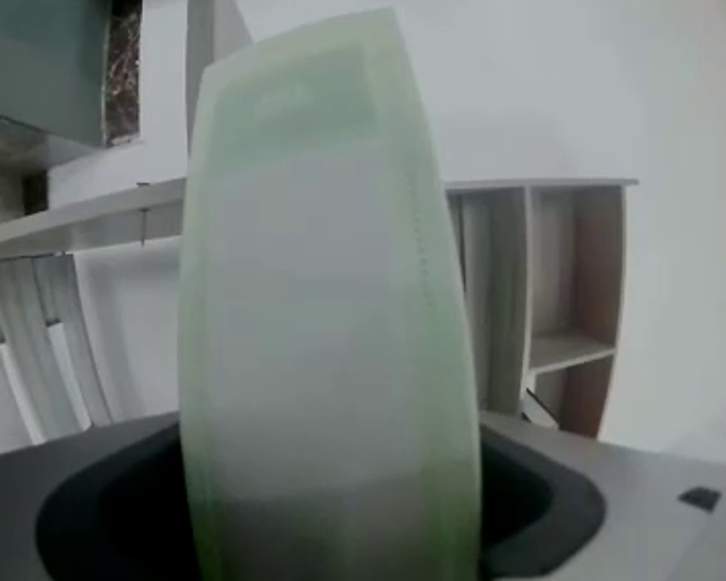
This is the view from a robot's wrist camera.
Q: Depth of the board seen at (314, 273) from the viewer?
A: The board seen at (314, 273) is at a depth of 0.071 m.
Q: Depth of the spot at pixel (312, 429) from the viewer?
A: The spot at pixel (312, 429) is at a depth of 0.065 m.
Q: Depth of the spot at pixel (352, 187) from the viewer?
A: The spot at pixel (352, 187) is at a depth of 0.073 m.
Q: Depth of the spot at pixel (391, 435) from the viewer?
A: The spot at pixel (391, 435) is at a depth of 0.064 m.
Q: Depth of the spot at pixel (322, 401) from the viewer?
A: The spot at pixel (322, 401) is at a depth of 0.066 m.
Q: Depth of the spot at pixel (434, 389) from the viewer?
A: The spot at pixel (434, 389) is at a depth of 0.064 m.
